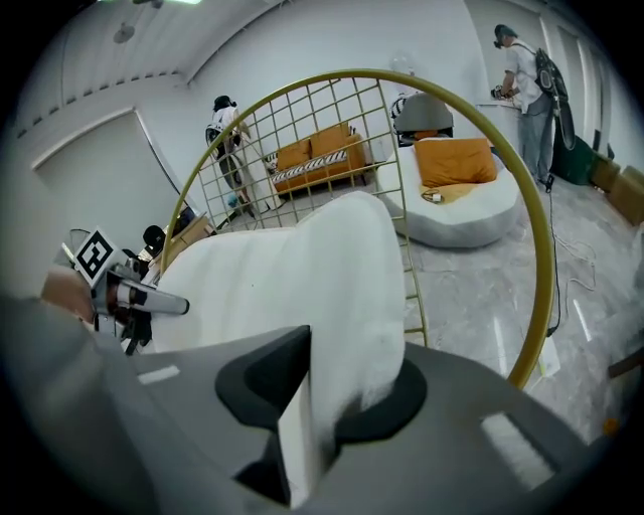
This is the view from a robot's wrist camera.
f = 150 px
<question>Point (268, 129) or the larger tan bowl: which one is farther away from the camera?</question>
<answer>I can't spot any larger tan bowl.</answer>
<question>Where in the image do you see a white round lounger, and how far from the camera (in feet)?</question>
<answer>(463, 221), 1.8 feet</answer>
